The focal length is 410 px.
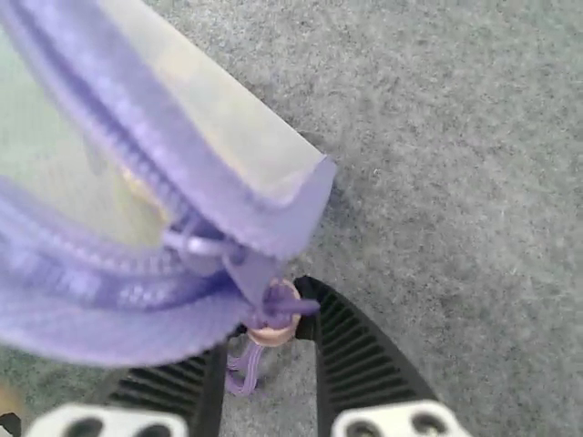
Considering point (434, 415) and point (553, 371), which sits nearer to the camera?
point (434, 415)

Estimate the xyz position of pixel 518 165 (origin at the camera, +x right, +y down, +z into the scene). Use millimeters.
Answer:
(126, -31, 240)

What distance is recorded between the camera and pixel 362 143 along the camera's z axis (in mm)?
248

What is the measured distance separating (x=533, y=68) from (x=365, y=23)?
111 mm

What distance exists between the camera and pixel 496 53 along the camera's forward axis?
264 mm

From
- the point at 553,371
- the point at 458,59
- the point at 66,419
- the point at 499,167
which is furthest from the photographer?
the point at 458,59

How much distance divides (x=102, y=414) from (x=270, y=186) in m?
0.177

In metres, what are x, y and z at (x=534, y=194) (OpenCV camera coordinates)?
(0.132, -0.014, 0.234)

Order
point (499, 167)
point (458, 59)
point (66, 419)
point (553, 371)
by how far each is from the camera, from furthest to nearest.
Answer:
point (458, 59) > point (499, 167) > point (553, 371) > point (66, 419)

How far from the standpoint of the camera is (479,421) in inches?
7.83

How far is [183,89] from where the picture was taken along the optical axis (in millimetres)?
262

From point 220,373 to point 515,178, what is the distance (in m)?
0.207

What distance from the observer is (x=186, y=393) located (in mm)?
83

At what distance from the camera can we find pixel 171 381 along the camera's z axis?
3.37 inches

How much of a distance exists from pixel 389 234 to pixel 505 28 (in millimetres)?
163

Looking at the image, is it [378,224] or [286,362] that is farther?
[378,224]

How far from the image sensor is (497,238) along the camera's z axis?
0.740 feet

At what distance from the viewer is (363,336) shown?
10.0cm

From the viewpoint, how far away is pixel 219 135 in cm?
24.9

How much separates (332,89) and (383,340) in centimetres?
19.7

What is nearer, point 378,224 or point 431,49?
point 378,224

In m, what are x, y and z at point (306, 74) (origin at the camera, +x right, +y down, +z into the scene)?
(0.003, -0.094, 0.265)

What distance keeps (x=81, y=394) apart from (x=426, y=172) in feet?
0.724
